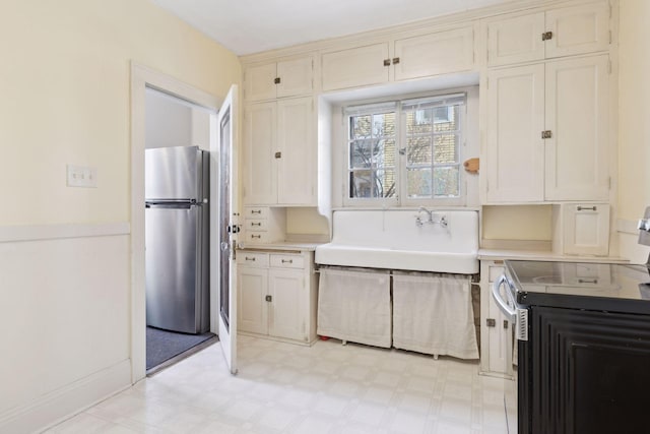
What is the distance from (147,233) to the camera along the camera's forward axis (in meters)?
3.28

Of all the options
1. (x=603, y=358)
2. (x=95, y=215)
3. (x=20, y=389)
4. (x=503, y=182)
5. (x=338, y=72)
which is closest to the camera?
(x=603, y=358)

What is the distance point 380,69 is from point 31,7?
2188 millimetres

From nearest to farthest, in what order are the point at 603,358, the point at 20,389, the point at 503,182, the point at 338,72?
the point at 603,358
the point at 20,389
the point at 503,182
the point at 338,72

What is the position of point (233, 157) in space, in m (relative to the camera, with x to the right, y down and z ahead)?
(-0.62, -0.40, 2.37)

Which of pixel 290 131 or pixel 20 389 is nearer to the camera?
pixel 20 389

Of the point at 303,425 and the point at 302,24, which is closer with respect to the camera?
the point at 303,425

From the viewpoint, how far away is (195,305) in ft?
10.2

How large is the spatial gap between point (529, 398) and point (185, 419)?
1634 millimetres

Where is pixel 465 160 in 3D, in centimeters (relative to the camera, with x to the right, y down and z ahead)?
(116, -47, 288)

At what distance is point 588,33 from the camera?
2.26 meters

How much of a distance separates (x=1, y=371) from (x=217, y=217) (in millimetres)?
1769

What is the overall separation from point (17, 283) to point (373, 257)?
2079 millimetres

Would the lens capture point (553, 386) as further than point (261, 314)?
No

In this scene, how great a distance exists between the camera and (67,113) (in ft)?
6.27

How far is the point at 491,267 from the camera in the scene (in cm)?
235

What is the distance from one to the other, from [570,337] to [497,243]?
1.79 m

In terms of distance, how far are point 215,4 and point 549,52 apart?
90.8 inches

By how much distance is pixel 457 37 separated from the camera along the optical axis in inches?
101

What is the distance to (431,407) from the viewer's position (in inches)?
77.4

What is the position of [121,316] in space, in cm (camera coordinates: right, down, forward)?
(-127, 62, 219)

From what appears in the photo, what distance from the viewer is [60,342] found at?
6.09ft

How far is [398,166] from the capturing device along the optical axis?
312 centimetres
